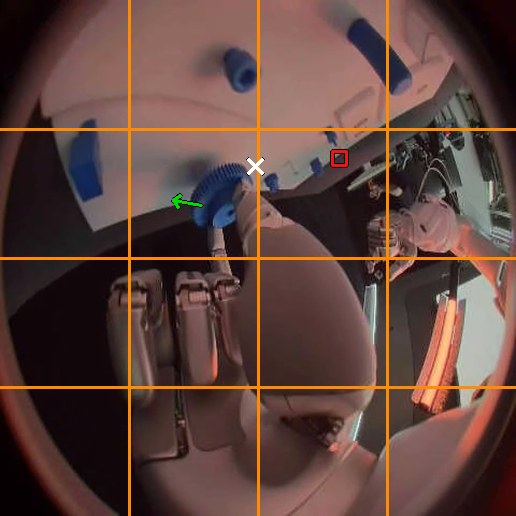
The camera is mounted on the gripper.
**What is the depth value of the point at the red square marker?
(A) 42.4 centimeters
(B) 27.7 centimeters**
B

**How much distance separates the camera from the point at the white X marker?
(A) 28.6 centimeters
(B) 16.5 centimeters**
B

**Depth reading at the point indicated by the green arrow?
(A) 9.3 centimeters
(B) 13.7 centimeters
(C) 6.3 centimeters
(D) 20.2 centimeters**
B

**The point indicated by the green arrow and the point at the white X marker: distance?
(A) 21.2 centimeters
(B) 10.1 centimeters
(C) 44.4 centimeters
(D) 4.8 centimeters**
B

